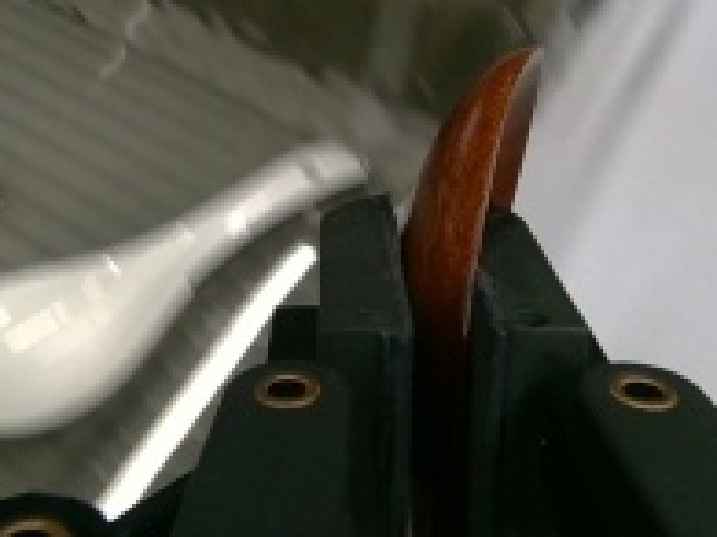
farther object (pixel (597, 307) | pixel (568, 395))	Pixel (597, 307)
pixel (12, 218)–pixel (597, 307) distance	17.4 centimeters
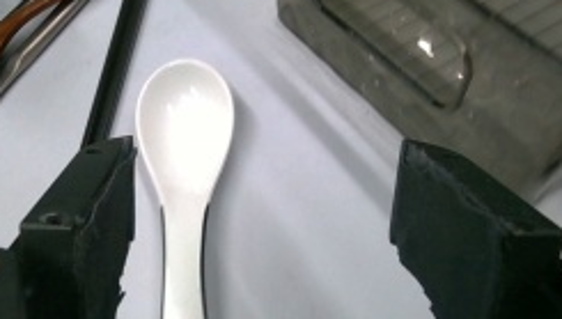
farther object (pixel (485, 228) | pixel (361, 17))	Pixel (361, 17)
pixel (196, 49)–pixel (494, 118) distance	14.6 centimeters
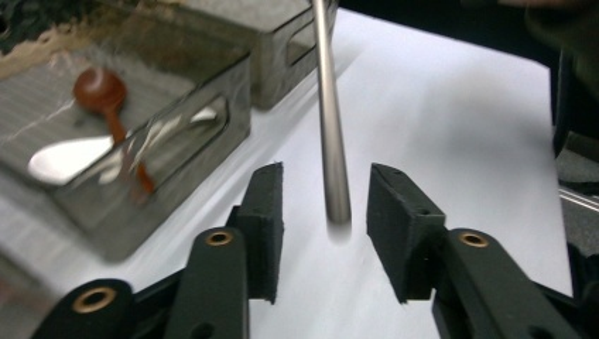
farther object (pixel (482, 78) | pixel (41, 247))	Pixel (482, 78)
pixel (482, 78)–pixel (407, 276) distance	38.6 centimeters
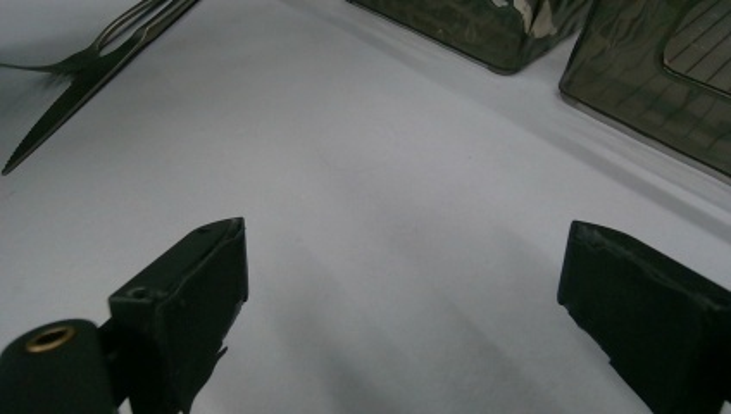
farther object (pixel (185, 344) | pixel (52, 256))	Pixel (52, 256)
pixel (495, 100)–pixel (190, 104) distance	16.4 centimeters
